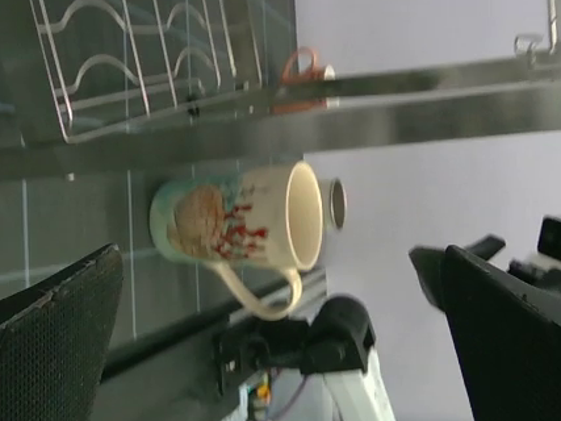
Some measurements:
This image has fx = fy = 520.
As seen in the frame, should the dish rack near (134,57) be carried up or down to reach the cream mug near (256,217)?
down
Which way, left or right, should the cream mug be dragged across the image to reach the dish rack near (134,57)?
left
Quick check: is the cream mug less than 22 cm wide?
yep
